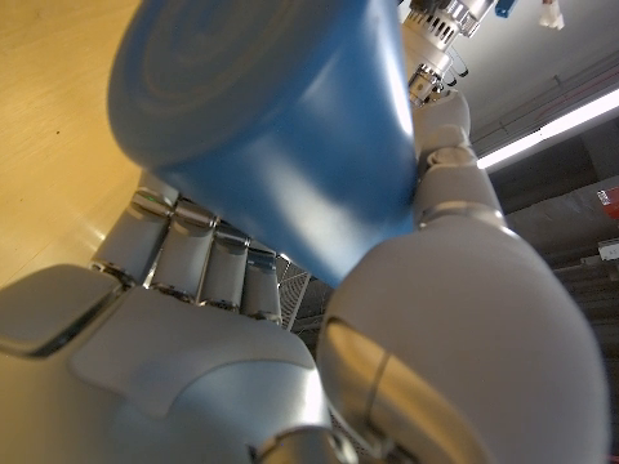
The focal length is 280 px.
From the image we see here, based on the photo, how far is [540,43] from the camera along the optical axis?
3.388m

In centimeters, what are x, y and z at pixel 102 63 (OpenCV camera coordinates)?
(-18.4, -13.8, 23.2)

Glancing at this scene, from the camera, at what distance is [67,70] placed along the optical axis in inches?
7.89

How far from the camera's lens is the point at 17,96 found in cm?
17.3

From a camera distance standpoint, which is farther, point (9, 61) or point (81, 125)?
point (81, 125)

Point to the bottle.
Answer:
(274, 116)

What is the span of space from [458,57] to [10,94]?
4.267 metres

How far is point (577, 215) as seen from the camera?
2.568m

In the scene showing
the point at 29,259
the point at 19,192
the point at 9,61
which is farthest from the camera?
the point at 29,259

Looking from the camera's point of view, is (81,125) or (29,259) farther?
(29,259)

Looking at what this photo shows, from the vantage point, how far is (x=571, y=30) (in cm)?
326.6

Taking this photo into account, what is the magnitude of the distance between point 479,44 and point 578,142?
4.745 ft

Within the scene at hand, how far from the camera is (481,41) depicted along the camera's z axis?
3480 mm

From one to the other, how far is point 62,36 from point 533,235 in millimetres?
3408

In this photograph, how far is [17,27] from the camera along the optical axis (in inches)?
5.76

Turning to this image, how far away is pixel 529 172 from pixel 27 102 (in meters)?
4.726

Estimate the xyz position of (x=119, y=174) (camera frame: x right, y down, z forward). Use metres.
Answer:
(-0.355, -0.099, 0.488)

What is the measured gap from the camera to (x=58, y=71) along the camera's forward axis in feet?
0.632
